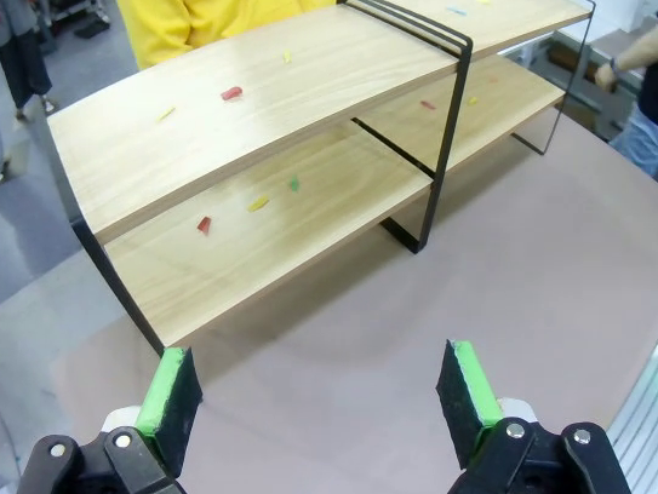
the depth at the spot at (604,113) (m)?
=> 2.130m.
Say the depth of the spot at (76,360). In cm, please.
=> 57.1cm.
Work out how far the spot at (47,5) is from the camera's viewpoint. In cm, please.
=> 322.2cm.
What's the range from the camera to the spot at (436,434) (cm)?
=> 52.3cm.
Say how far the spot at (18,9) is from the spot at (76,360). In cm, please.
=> 257.7cm.
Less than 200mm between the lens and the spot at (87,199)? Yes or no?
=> No.
